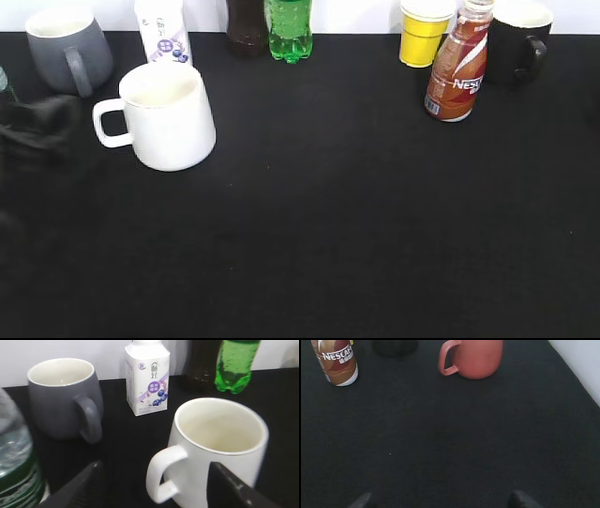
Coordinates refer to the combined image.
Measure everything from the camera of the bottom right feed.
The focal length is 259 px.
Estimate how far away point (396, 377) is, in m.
0.401
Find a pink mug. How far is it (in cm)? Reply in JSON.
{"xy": [473, 355], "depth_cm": 37.4}
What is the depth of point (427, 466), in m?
0.302
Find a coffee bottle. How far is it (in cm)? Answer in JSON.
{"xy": [335, 361], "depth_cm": 36.0}
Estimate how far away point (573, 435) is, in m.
0.325
